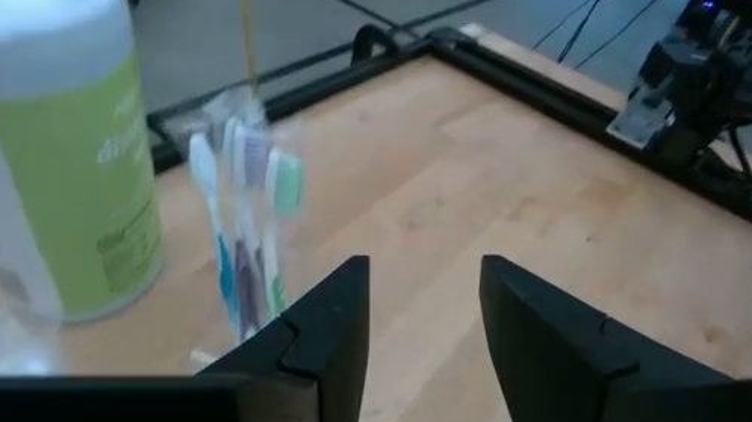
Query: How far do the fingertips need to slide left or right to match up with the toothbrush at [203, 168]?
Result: 0.101 m left, roughly.
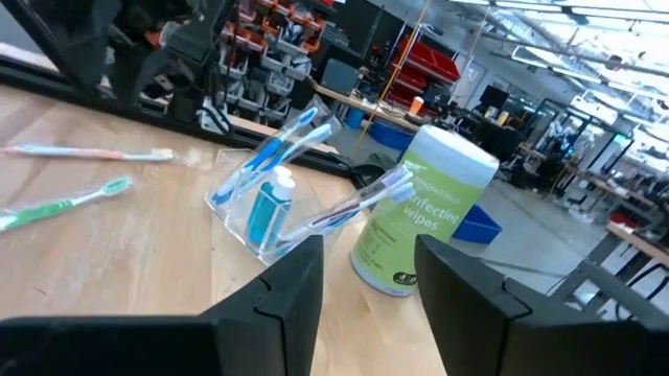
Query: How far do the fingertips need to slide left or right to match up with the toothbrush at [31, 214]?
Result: 0.297 m left, roughly.
